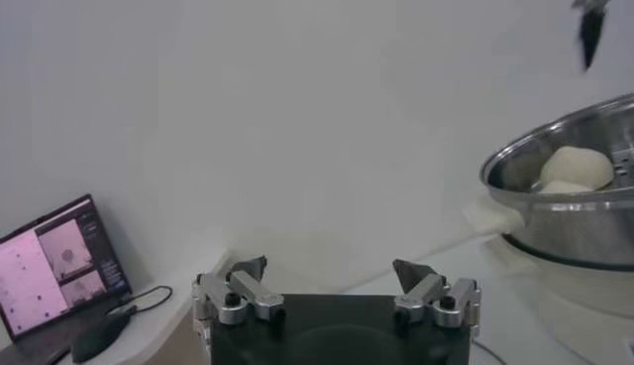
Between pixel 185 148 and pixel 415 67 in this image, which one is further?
pixel 185 148

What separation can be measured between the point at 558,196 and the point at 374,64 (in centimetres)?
46.5

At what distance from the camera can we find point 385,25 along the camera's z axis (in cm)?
64.7

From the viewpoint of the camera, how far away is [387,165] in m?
0.70

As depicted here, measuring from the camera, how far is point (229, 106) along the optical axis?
70.5cm

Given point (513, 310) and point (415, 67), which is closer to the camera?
point (513, 310)

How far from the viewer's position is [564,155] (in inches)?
16.68

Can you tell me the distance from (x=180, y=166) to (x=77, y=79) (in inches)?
11.76

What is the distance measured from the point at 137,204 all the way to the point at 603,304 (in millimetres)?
840

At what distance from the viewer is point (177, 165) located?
0.74 meters

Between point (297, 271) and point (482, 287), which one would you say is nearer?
point (482, 287)

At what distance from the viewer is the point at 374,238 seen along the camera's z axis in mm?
729

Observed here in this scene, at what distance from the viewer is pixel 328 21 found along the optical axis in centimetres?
65.5

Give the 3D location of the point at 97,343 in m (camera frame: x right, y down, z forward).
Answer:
(-0.344, 0.243, 0.506)

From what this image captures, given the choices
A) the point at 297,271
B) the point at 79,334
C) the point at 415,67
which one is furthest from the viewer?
the point at 297,271

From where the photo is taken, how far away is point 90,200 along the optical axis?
0.76 m

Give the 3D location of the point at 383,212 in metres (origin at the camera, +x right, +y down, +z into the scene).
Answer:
(0.146, 0.054, 0.717)

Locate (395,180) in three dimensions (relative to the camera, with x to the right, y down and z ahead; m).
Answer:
(0.169, -0.017, 0.703)

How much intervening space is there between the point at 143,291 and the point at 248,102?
0.50 metres

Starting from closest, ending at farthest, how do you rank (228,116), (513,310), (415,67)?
(513,310)
(415,67)
(228,116)

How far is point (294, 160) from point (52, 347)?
598 mm

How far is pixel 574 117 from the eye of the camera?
0.46 metres

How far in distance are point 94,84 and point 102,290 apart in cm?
47.8
